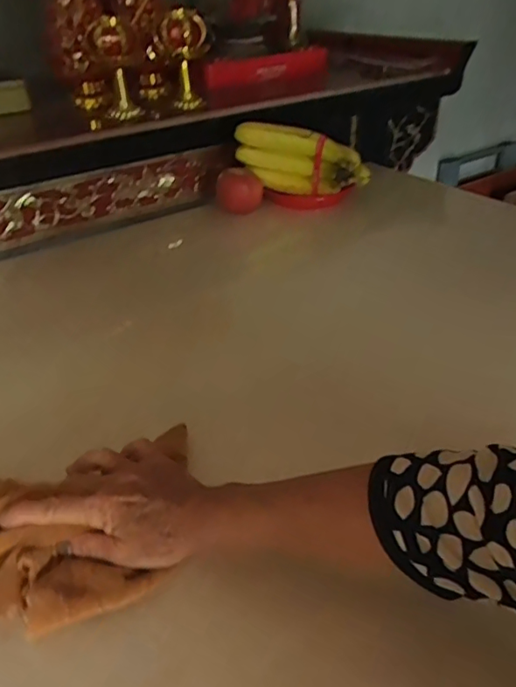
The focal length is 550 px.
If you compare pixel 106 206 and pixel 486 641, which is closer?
pixel 486 641

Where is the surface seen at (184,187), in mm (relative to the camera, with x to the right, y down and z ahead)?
(-128, -274, 968)

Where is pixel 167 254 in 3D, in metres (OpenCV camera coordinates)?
(-0.165, -0.162, 1.007)

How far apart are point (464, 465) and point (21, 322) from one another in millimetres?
798

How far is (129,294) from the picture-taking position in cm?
101.6

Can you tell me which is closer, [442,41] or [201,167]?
[201,167]

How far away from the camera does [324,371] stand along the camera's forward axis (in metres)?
1.134

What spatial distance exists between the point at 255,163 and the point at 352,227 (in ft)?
0.657

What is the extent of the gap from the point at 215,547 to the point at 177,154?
0.705 meters

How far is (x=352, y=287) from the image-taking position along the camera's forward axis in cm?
103.4

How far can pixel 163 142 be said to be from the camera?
36.79 inches

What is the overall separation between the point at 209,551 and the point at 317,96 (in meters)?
0.924

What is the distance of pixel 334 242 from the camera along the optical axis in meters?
0.991

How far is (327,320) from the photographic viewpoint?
1.076 meters

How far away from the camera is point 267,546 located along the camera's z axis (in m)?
0.371

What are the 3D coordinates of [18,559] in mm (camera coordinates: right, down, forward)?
(-165, 150, 381)

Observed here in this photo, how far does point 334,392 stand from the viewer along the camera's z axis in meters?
1.169

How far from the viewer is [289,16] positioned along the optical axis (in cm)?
123.1

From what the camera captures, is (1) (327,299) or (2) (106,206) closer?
(2) (106,206)

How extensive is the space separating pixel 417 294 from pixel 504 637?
80.6 centimetres

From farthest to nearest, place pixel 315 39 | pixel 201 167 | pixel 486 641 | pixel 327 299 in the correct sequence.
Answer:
pixel 315 39 → pixel 327 299 → pixel 201 167 → pixel 486 641

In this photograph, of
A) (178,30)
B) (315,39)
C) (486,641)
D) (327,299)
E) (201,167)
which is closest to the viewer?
(486,641)

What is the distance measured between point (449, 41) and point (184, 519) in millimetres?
1245
